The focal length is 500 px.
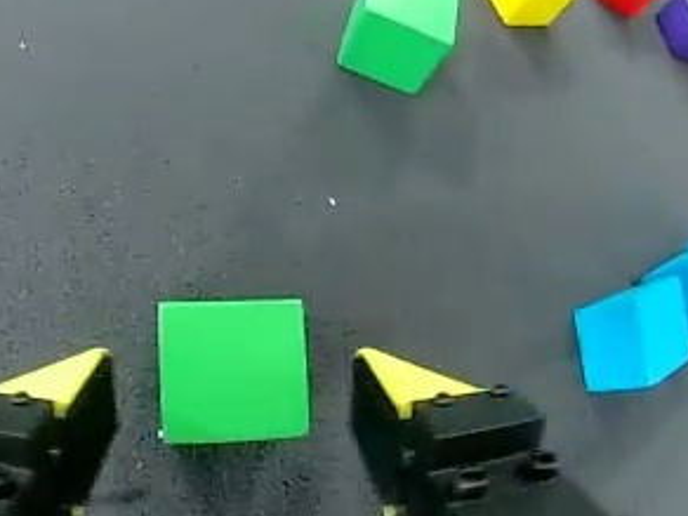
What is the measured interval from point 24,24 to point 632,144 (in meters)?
0.251

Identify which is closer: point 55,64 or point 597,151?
point 55,64

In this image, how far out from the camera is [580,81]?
7.71 inches

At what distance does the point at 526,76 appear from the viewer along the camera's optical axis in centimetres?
18.4

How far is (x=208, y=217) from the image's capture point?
0.434ft

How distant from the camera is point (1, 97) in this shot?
0.388ft

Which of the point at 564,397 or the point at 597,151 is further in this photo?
the point at 597,151

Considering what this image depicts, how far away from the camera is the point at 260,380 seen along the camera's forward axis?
3.86 inches

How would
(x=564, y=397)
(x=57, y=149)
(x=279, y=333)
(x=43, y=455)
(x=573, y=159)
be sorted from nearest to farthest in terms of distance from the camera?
(x=43, y=455)
(x=279, y=333)
(x=57, y=149)
(x=564, y=397)
(x=573, y=159)

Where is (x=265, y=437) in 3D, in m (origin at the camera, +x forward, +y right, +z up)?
(0.096, -0.015, -0.037)

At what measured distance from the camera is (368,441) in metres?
0.102

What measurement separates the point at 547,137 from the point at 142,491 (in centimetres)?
18.0

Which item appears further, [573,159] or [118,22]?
[573,159]

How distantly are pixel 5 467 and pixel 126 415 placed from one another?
0.185 feet

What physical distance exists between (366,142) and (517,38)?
9.5 cm

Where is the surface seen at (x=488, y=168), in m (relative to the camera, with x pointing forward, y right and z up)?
(0.166, 0.051, 0.029)

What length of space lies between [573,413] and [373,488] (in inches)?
3.00

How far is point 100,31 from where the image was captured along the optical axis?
0.133m

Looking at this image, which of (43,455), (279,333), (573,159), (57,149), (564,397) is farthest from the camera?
(573,159)

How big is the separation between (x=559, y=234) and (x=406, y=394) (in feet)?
0.352

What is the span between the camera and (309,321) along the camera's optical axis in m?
0.135

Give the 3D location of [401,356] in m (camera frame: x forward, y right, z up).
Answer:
(0.141, 0.017, -0.028)

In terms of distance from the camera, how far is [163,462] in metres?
0.115
